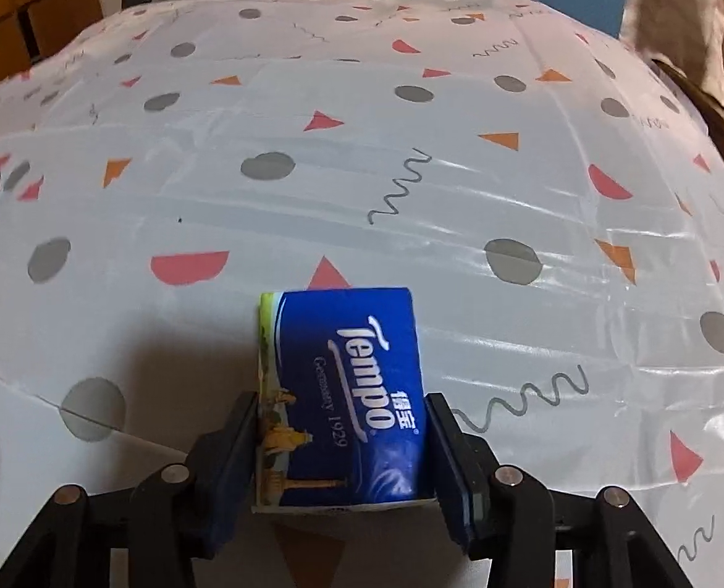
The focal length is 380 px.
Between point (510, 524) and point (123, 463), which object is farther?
point (123, 463)

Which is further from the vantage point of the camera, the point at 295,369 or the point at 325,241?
the point at 325,241

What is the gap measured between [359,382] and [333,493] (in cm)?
3.3

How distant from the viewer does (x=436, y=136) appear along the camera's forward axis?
0.748ft

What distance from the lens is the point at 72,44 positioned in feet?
1.65

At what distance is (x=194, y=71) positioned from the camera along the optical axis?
0.940 ft

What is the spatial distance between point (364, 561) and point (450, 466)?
0.05 metres

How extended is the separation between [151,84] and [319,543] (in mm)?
371

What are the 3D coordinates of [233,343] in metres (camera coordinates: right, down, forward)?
(-0.049, 0.019, 0.138)

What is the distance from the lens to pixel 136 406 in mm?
119

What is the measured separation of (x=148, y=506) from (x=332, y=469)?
0.05m

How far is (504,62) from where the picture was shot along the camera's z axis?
0.31 meters

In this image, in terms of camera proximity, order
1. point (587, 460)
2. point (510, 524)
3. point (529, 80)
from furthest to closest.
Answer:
point (529, 80), point (587, 460), point (510, 524)

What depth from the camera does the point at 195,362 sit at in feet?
0.43

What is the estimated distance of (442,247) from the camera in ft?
0.57

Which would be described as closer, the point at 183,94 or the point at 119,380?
the point at 119,380

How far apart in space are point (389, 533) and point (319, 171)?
174mm

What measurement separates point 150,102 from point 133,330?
8.64 inches

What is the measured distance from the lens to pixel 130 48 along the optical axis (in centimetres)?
36.2

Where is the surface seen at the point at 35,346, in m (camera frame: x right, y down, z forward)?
(-0.148, 0.023, 0.124)

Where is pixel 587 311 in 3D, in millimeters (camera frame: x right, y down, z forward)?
(108, 8, 158)

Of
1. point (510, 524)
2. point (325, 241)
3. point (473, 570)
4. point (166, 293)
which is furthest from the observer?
point (325, 241)

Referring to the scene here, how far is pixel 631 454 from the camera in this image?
119 mm
